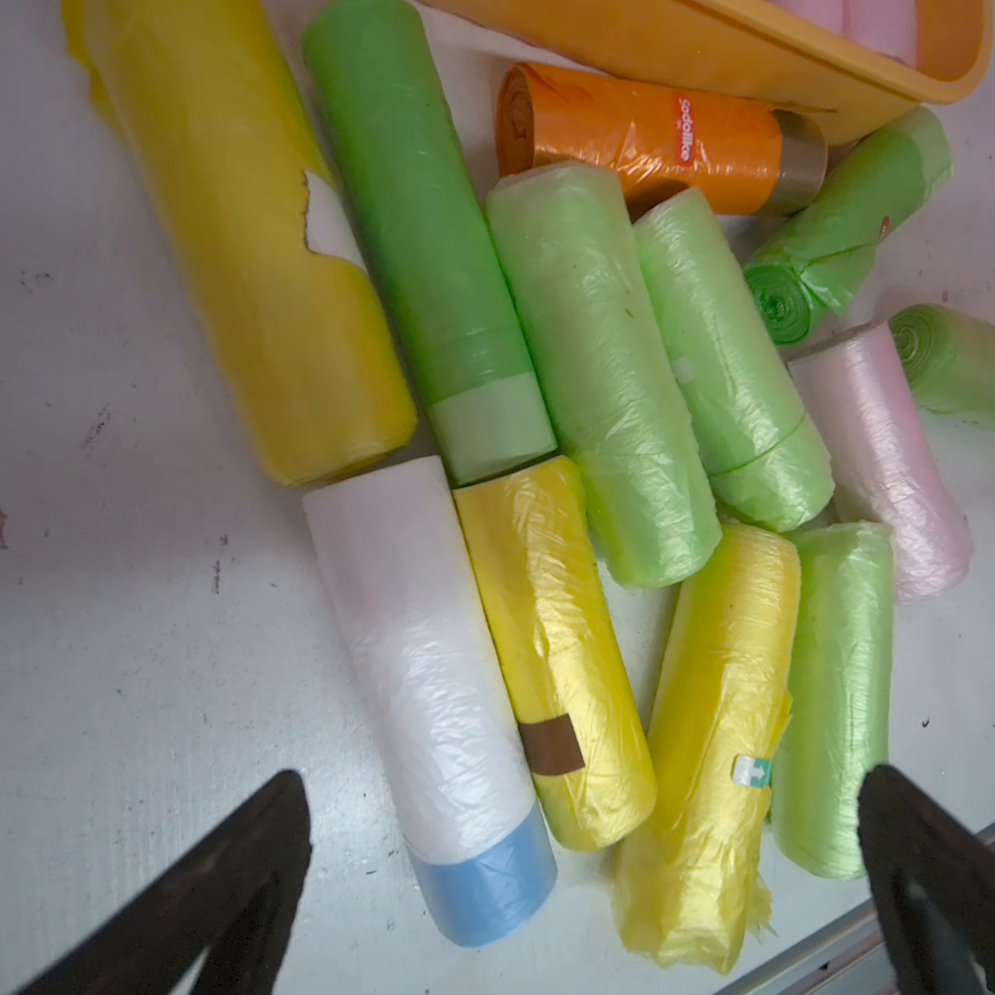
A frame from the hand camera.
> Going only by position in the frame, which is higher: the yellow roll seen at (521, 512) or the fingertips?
The yellow roll seen at (521, 512) is higher in the frame.
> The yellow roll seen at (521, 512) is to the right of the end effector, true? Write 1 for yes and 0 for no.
0
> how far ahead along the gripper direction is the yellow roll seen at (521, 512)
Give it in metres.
The yellow roll seen at (521, 512) is 0.10 metres ahead.
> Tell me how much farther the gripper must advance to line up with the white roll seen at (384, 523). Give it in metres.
0.09 metres along the approach axis.
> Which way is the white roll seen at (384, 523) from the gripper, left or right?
Left, as far as I can tell.
